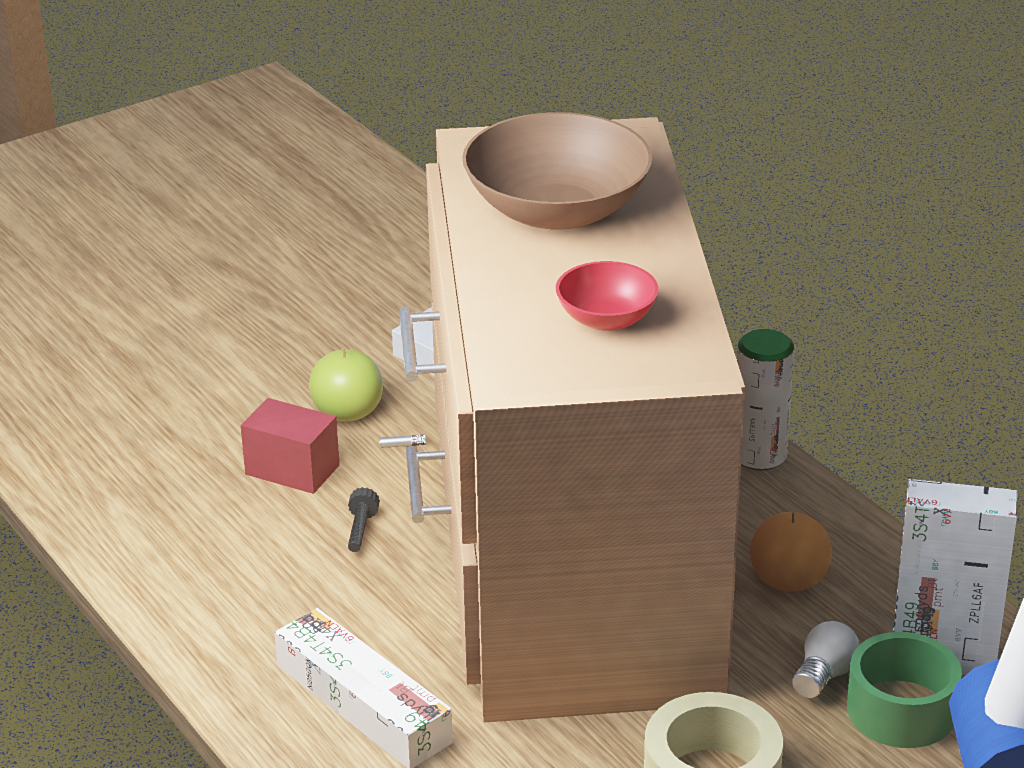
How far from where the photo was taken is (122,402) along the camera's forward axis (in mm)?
2352

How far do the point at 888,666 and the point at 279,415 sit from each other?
24.98 inches

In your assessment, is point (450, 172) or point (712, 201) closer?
point (450, 172)

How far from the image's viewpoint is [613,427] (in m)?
1.79

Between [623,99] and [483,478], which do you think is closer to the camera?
[483,478]

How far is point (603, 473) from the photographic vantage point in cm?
181.6

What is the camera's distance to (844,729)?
6.362 ft

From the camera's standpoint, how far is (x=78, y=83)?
16.363 feet

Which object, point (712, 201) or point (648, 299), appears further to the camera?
point (712, 201)

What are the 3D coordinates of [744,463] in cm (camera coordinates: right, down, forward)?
(22.5, 7.7, 223.9)

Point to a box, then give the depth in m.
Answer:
[956, 567], 1.930 m

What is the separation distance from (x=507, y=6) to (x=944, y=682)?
138.77 inches

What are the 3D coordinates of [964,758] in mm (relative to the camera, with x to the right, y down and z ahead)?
(341, 282, 1748)

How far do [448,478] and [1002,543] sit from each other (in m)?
0.49

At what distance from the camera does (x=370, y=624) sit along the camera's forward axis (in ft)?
6.76

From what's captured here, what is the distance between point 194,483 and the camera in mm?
2236

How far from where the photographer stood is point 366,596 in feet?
6.86

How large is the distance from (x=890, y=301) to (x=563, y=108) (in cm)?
96.5
